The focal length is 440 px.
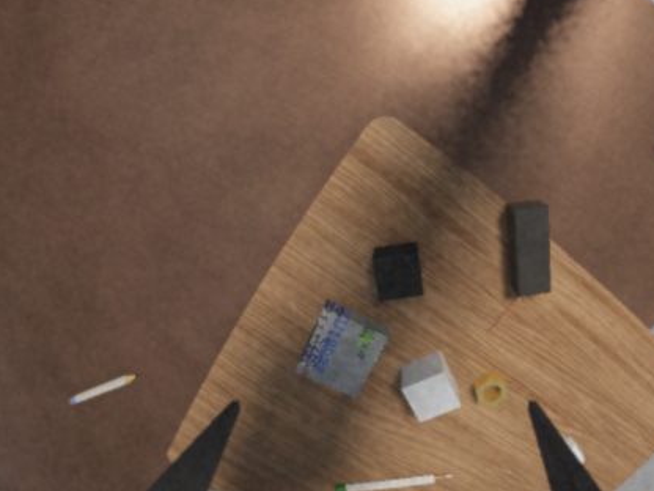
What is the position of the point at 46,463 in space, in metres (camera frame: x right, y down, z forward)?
(-0.407, 0.280, 0.479)

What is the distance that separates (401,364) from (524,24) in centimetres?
28.7

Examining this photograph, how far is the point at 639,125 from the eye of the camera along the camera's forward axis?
0.272 meters

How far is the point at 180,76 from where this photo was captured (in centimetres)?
32.5

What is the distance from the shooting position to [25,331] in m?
0.419

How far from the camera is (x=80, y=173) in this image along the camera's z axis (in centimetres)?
35.9

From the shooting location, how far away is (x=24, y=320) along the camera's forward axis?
16.36 inches

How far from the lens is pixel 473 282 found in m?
0.326

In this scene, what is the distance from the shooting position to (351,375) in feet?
1.116

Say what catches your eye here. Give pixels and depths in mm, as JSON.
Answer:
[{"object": "box", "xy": [341, 348], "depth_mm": 336}, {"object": "nut", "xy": [491, 395], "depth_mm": 342}, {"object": "block", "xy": [398, 271], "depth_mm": 300}, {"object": "pencil", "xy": [389, 483], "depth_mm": 380}]

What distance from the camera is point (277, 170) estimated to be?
0.330 meters

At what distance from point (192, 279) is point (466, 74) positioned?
0.885 ft

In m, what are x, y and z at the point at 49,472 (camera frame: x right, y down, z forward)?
(-0.411, 0.298, 0.484)
